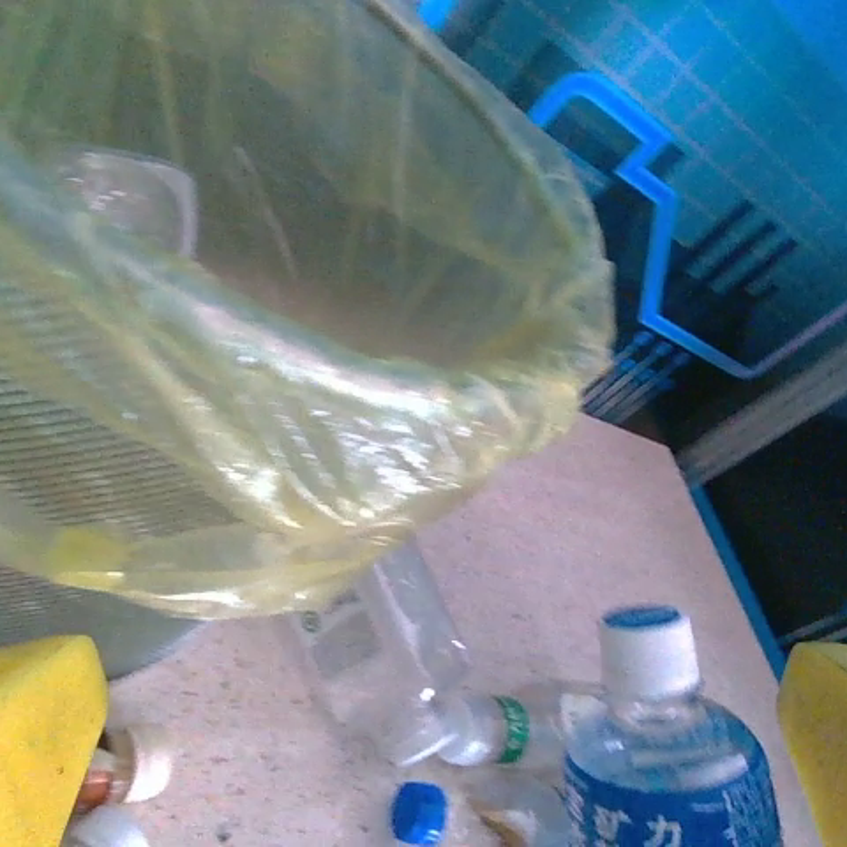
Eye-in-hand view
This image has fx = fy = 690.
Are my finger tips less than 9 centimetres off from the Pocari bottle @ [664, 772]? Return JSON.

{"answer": false}

